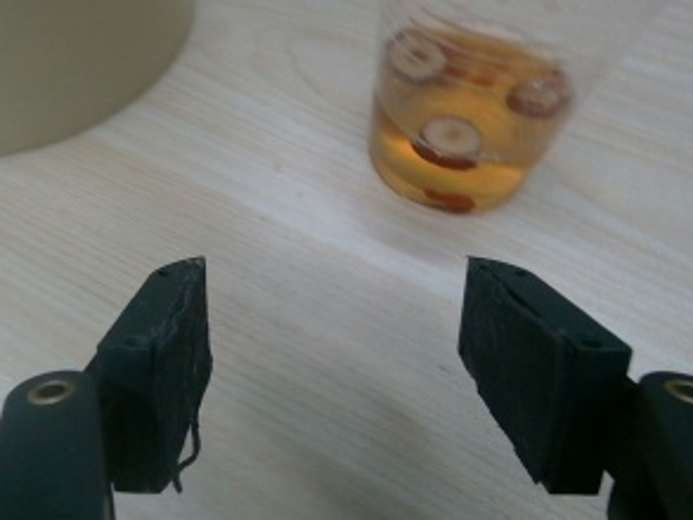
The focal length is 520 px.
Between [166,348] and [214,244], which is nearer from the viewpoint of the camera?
[166,348]

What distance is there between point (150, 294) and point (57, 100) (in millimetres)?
100

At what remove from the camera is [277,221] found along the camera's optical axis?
0.149m

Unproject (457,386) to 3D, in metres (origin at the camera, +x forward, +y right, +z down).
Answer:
(0.131, 0.027, 0.031)

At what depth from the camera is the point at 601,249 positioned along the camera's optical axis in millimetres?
154

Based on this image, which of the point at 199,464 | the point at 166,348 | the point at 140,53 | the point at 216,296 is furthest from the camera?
the point at 140,53

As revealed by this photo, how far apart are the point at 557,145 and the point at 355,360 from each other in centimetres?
9.8

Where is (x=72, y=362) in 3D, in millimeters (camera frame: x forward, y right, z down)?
(124, -70, 26)

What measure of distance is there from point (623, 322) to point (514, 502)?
0.057 meters

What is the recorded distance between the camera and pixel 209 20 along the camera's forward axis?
0.189 metres

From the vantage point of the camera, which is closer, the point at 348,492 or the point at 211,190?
the point at 348,492

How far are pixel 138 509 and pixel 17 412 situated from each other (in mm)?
66

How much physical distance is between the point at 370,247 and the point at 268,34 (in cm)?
9.5

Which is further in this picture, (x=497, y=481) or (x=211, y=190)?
(x=211, y=190)

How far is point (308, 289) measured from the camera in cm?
14.0

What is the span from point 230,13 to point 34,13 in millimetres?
83

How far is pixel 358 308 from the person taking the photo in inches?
5.45

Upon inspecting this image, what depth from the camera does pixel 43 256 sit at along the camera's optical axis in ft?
0.450

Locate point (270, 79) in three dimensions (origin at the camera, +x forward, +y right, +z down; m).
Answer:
(0.176, -0.026, -0.063)

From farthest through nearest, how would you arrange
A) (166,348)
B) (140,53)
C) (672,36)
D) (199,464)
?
1. (672,36)
2. (140,53)
3. (199,464)
4. (166,348)

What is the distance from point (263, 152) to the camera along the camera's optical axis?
0.161 metres

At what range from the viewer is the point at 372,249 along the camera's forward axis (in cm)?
14.8

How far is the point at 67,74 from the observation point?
141 mm
